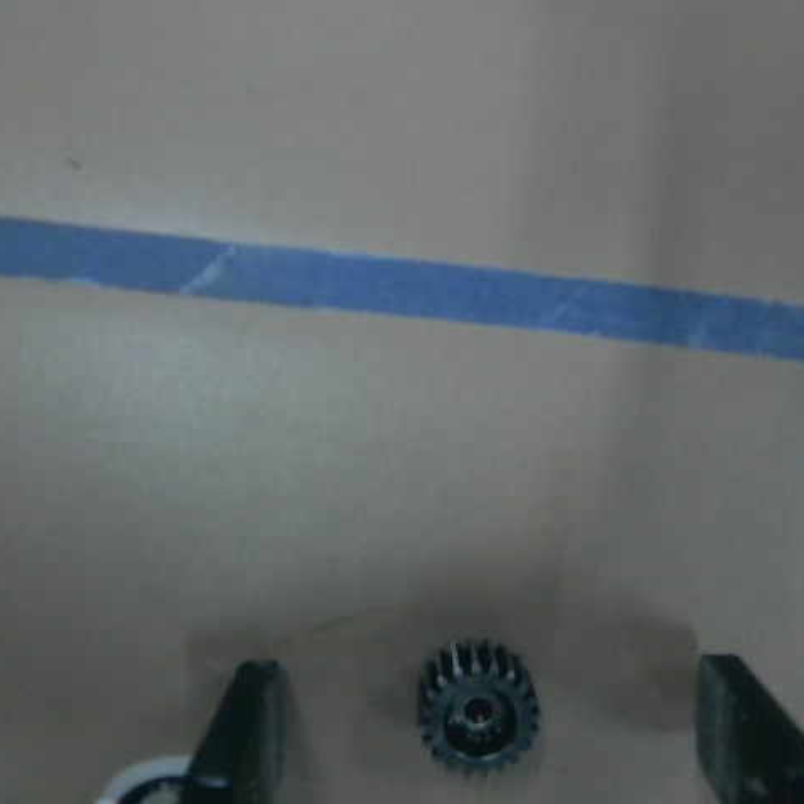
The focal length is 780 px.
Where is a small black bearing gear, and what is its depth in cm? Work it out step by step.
Position in the image: (478, 702)
Edges: (479, 642), (479, 771)
Apparent span = 771 − 642 = 129 px
Actual span ≈ 2.3 cm
Depth = focal length × actual span / apparent span = 780 × 2.3 / 129 = 13.9 cm
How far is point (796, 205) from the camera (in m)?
0.14
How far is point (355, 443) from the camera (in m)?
0.14
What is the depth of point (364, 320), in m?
0.14
